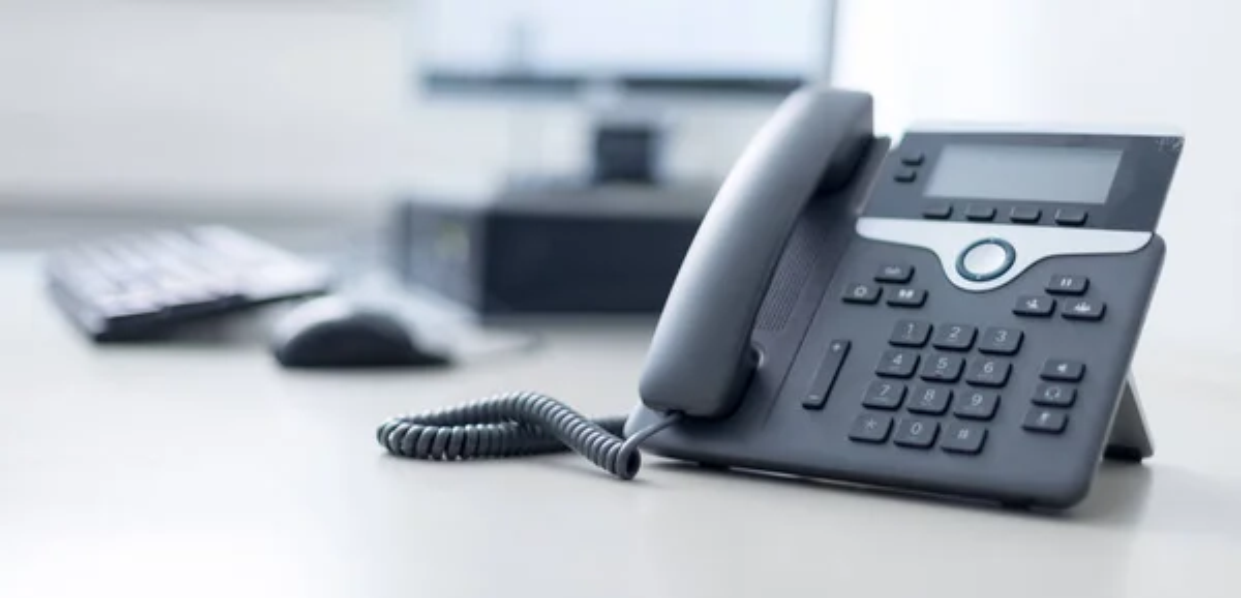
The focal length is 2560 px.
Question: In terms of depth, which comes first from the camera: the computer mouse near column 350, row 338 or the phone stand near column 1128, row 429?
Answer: phone stand

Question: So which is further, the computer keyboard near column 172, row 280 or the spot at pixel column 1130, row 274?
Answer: computer keyboard near column 172, row 280

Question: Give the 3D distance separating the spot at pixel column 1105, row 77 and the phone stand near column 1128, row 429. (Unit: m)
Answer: 0.41

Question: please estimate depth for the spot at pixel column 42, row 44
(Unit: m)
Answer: 2.50

